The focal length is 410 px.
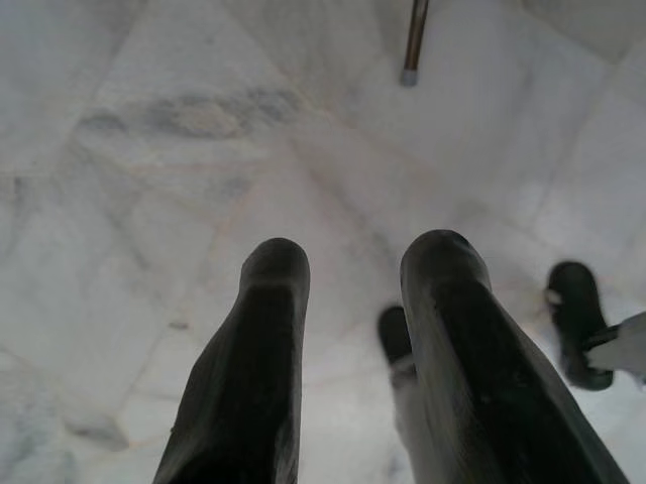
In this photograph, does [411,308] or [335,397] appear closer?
[411,308]

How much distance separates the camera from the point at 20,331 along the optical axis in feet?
2.167

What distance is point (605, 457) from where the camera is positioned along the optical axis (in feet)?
0.185

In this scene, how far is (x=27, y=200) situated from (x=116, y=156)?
0.543 ft

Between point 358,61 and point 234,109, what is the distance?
8.17 inches

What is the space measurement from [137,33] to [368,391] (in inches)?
26.61

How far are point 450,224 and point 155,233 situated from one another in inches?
17.89

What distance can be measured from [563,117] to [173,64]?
612mm

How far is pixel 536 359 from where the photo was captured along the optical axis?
0.064 metres

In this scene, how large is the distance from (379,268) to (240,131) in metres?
0.302

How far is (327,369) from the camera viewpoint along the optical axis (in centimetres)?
62.2

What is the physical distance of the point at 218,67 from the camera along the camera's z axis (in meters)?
0.651

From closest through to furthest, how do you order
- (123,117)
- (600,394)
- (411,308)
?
(411,308), (600,394), (123,117)

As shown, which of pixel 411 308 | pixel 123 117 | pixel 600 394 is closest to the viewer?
pixel 411 308

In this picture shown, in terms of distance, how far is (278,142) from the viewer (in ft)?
2.094

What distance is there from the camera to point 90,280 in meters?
0.655

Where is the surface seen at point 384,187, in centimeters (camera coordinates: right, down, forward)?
(8.9, -8.1, 62.6)

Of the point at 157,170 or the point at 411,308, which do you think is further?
the point at 157,170

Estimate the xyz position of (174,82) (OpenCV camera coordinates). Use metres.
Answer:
(-0.242, -0.252, 0.656)

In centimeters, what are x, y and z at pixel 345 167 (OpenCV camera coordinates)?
(3.1, -11.0, 63.0)

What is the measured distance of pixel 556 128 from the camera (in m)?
0.609

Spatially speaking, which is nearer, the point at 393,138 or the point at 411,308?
the point at 411,308

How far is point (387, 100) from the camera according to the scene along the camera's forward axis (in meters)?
0.630
